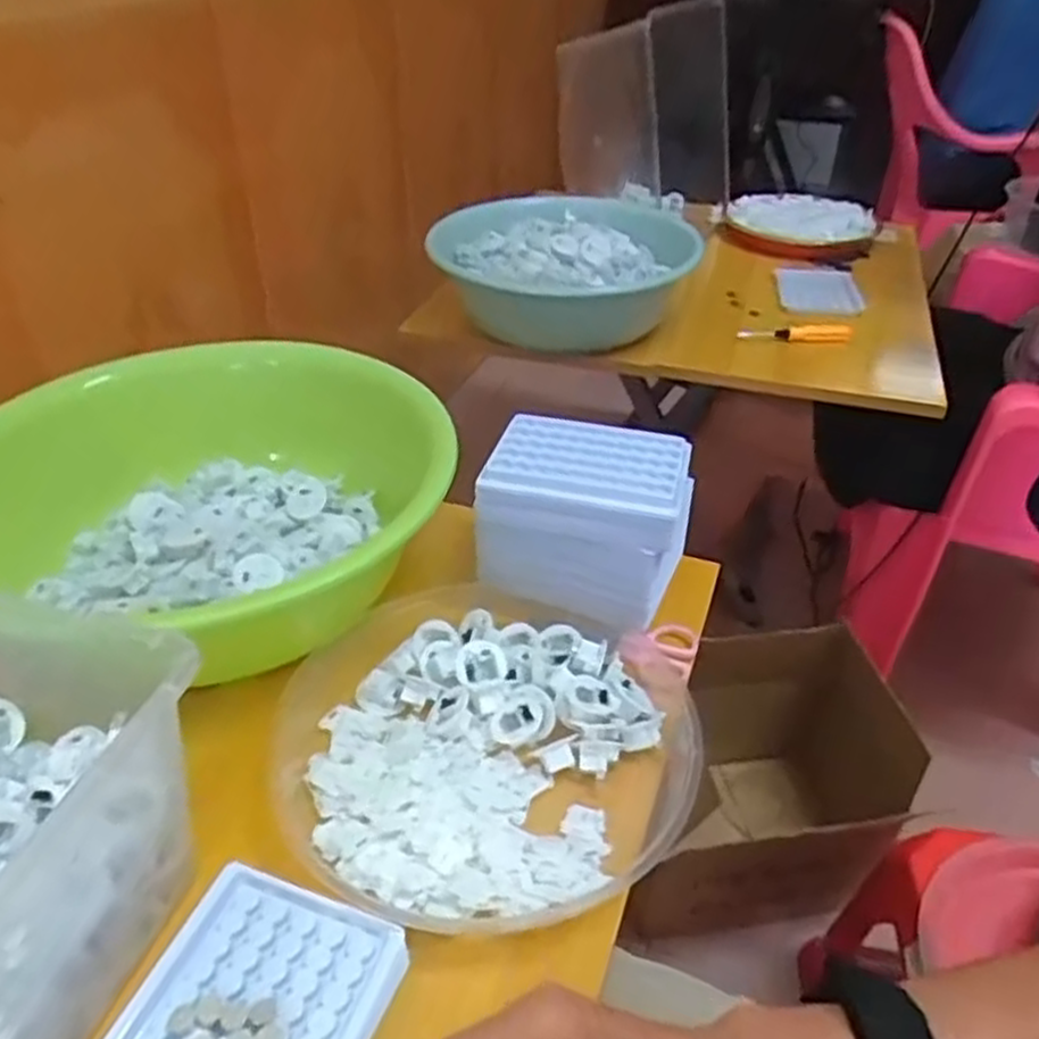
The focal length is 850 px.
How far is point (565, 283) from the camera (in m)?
0.901
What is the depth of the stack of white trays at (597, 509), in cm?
59.0
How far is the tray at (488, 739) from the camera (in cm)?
50.0
